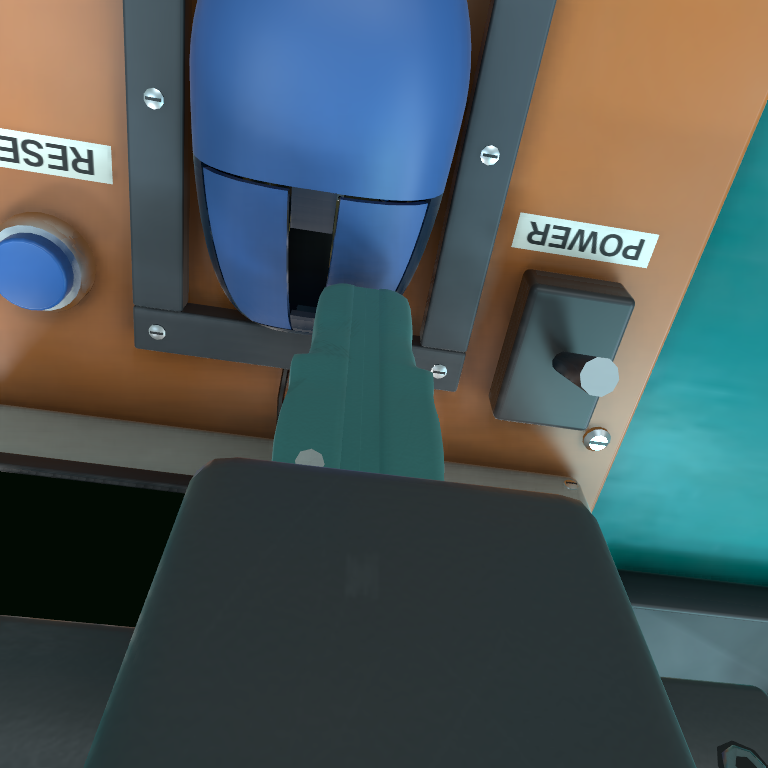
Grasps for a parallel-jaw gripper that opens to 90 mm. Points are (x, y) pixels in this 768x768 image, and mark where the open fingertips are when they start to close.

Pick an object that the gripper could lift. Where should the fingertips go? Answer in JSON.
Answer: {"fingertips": [[470, 345], [645, 370]]}

